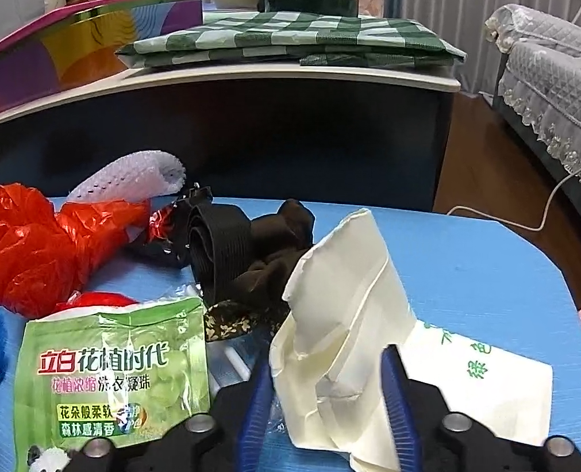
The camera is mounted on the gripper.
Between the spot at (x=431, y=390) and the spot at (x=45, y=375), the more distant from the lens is the spot at (x=45, y=375).
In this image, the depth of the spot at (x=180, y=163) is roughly twenty-five centimetres.
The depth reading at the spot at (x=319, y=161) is twenty-four centimetres.
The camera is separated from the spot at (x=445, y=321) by seventeen centimetres.
